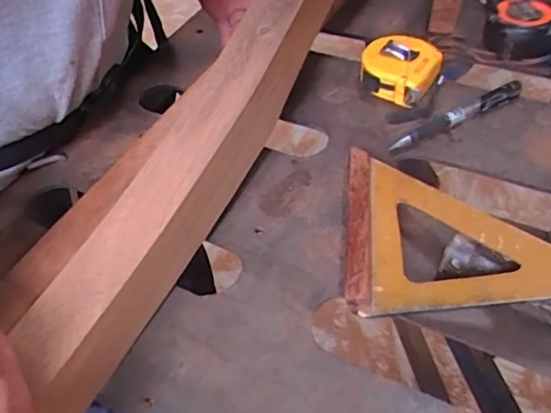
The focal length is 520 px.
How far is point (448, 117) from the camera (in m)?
0.455
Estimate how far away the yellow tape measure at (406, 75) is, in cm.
49.2
